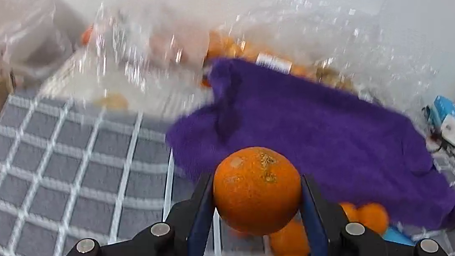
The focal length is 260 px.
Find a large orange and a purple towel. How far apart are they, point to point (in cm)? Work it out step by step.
Large orange: pixel (257, 184), depth: about 9.9 cm
Purple towel: pixel (363, 152), depth: about 33.8 cm
Offset in the image plane: about 15.3 cm
Depth offset = 33.8 - 9.9 = 23.9 cm
Total distance = sqrt(offset in the image plane^2 + depth offset^2) = sqrt(15.3^2 + 23.9^2) = 28.4 cm
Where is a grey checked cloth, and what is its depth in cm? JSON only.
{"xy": [63, 172], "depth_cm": 17.7}
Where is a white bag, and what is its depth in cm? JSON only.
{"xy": [44, 39], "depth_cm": 33.5}
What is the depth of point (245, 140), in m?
0.287
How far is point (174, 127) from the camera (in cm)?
20.6
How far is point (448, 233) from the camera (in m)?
0.251
